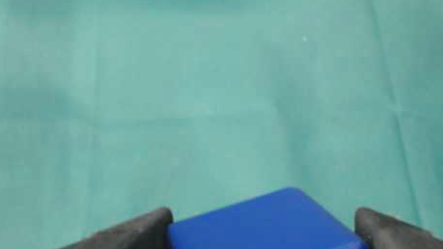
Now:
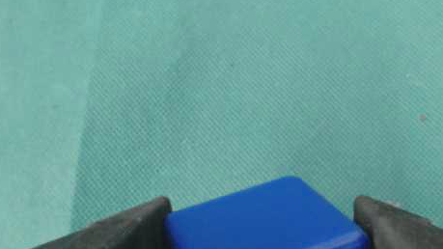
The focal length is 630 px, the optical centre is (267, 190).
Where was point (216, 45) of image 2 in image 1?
[135, 161]
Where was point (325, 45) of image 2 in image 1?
[193, 158]
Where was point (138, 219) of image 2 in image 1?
on the gripper
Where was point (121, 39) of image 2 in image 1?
[82, 159]
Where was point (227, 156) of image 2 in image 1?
hidden
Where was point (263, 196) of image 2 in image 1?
moved
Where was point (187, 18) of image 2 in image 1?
[118, 147]
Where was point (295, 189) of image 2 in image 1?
moved
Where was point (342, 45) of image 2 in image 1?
[201, 158]
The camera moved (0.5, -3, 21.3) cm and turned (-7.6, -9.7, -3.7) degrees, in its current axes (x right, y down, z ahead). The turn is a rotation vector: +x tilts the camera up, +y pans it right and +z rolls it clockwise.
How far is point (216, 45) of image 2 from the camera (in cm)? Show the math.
In image 1: (135, 161)
Lens distortion: small
Without the rotation = (135, 161) rotated by (7.6, 9.7, 3.7) degrees = (247, 73)
Parallax in x = 247 - 216 = 31 px
Pixels from centre = 247 - 267 = -20 px
Depth = (focal length * move right - pixels from centre * move ahead) / parallax = (630 * 0.5 - (-20) * 21.3) / 31 = (315 - (-426)) / 31 = 741 / 31 = 23.9 cm
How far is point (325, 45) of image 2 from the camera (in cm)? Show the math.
In image 1: (193, 158)
Lens distortion: small
Without the rotation = (193, 158) rotated by (7.6, 9.7, 3.7) degrees = (305, 72)
Parallax in y = 72 - 45 = 27 px
Pixels from centre = 72 - 190 = -118 px
Depth = (focal length * move down - pixels from centre * move ahead) / parallax = (630 * (-3) - (-118) * 21.3) / 27 = (-1890 - (-2513.4)) / 27 = 623.4 / 27 = 23.1 cm
